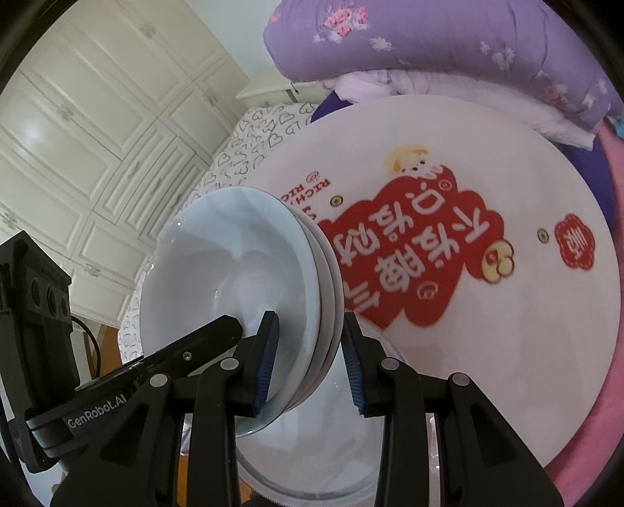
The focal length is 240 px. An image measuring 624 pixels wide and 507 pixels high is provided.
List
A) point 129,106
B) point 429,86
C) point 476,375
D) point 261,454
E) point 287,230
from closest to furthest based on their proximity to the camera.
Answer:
point 287,230 < point 476,375 < point 261,454 < point 429,86 < point 129,106

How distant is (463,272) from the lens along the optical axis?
0.195 m

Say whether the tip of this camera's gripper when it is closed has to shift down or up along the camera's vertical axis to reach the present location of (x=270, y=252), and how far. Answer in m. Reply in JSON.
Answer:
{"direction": "up", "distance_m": 0.039}

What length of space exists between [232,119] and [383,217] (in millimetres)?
1778

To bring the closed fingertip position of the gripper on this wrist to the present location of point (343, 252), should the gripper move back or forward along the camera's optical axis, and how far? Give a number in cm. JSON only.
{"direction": "forward", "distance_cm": 13.0}

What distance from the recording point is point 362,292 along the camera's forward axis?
0.232 metres

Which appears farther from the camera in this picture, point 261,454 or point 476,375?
point 261,454

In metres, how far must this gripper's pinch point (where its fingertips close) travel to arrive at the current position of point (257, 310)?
0.031

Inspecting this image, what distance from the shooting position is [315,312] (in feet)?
0.277

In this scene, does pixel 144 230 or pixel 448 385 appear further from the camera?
pixel 144 230

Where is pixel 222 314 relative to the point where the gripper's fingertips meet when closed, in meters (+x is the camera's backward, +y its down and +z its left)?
(-0.016, 0.001, 0.056)

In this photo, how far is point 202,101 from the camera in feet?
4.400

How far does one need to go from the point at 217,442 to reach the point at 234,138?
1.536m

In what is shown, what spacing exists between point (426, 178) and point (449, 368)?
0.210 metres

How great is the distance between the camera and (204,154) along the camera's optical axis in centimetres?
153.5

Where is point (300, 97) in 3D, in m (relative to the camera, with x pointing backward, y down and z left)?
(-1.079, -0.851, 0.035)

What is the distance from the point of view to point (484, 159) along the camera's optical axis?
0.224 metres

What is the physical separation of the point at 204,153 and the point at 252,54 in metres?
0.841

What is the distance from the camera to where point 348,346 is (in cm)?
9.2

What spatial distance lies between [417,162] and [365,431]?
303 mm

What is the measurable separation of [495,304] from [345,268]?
161 millimetres

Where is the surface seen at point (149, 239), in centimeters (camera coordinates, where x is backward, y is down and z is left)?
(-147.4, -12.6, 114.2)

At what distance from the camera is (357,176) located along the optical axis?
29.4 cm

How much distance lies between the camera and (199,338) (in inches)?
4.83

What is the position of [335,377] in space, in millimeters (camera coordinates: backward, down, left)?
(-198, 110, -26)

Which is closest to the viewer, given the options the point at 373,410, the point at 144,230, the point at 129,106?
the point at 373,410

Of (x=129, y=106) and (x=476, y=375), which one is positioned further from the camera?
(x=129, y=106)
